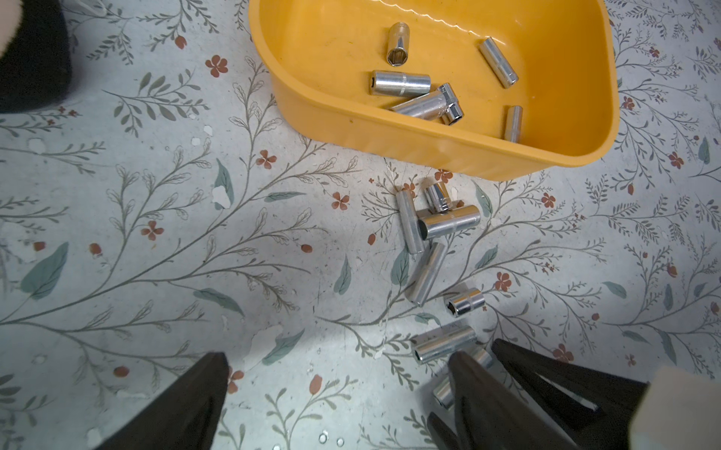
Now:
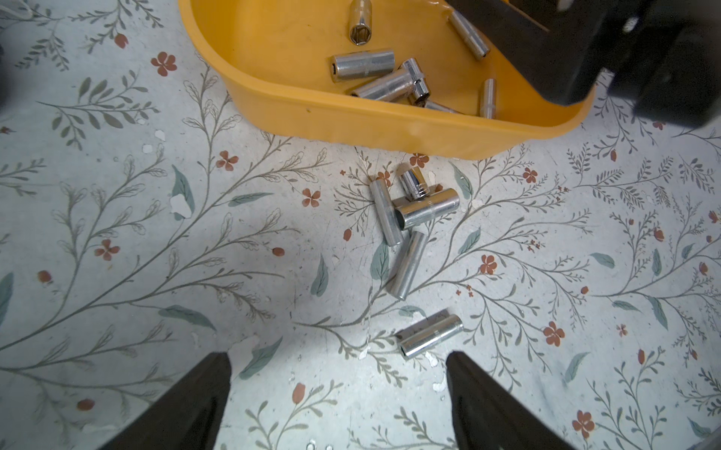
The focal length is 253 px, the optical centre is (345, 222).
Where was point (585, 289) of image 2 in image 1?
[596, 316]
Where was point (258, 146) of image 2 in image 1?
[295, 148]
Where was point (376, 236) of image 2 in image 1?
[398, 243]
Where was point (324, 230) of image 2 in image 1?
[350, 232]
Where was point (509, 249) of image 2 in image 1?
[523, 269]
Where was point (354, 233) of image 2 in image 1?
[378, 239]
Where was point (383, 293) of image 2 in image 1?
[401, 298]
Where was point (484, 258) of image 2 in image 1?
[500, 275]
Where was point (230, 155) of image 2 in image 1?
[269, 155]
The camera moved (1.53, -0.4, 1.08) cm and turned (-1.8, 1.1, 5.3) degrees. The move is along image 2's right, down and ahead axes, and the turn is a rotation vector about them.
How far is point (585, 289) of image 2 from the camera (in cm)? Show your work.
In image 1: (596, 316)
Lens distortion: small
Corrected for the turn = (596, 316) rotated by (1.8, -1.1, -5.3) degrees = (591, 283)
Shift in x = 591 - 585 = 6 px, too small to triangulate
Depth by eye ≈ 20.7 cm
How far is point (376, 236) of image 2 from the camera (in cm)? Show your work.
In image 1: (398, 243)
Lens distortion: small
Corrected for the turn = (398, 243) rotated by (1.8, -1.1, -5.3) degrees = (394, 230)
Shift in x = 394 - 376 = 18 px
Pixels from centre = 394 - 345 = 49 px
Depth = (focal length * move right - pixels from centre * move ahead) / shift = (253 * 1.53 - 49 * 1.08) / 18 = (387.09 - 52.92) / 18 = 334.17 / 18 = 18.6 cm
